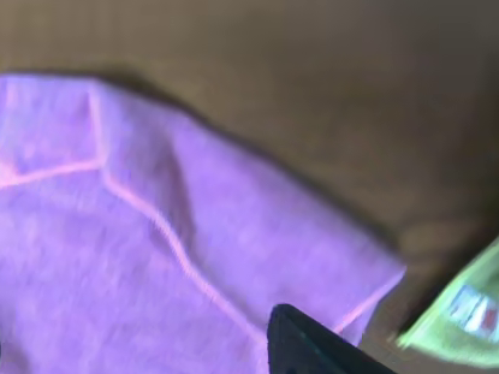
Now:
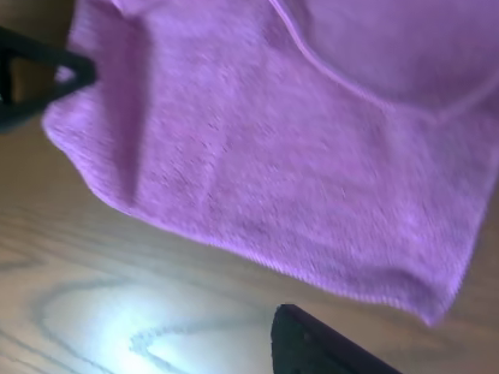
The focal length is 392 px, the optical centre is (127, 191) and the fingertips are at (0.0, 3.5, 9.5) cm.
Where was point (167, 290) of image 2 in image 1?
out of view
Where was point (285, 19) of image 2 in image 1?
[168, 233]
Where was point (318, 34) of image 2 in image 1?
[200, 245]
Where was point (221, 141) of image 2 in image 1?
[101, 334]
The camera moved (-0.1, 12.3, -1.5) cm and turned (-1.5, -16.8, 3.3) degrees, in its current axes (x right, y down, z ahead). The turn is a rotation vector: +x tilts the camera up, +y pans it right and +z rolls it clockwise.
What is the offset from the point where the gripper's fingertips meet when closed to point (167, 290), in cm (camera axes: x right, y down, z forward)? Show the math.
In image 1: out of view, so can't triangulate
Depth ≈ 28.4 cm
Right of the camera = (x − centre x) × depth ÷ focal length = (167 − 127) × 28.4 ÷ 392 = 2.9 cm
Down from the camera = (y − centre y) × depth ÷ focal length = (290 − 191) × 28.4 ÷ 392 = 7.2 cm
Offset = (right, down, depth) − fingertips = (2.9, 7.2, 28.4) − (0.0, 3.5, 9.5) = (2.9, 3.7, 18.9) cm
Would the fingertips close on that exact spot? no
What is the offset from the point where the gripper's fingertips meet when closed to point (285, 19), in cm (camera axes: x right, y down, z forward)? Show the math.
In image 1: (168, 233)
Lens distortion: small
With the camera's turn undone = (168, 233) rotated by (1.5, 16.8, -3.3) degrees = (294, 219)
Shift in y = 219 − 19 = 200 px
Pixels from centre = 219 − 191 = 28 px
Depth = (focal length × move down − pixels from centre × move ahead) ÷ shift = (392 × 12.3 − 28 × (-1.5)) ÷ 200 = (4821.6 − (-42)) ÷ 200 = 4863.6 ÷ 200 = 24.3 cm
Right of the camera ≈ 9.9 cm
Down from the camera ≈ -10.8 cm
Offset = (right, down, depth) − fingertips = (9.9, -10.8, 24.3) − (0.0, 3.5, 9.5) = (9.9, -14.3, 14.8) cm
Would the fingertips close on that exact spot? no
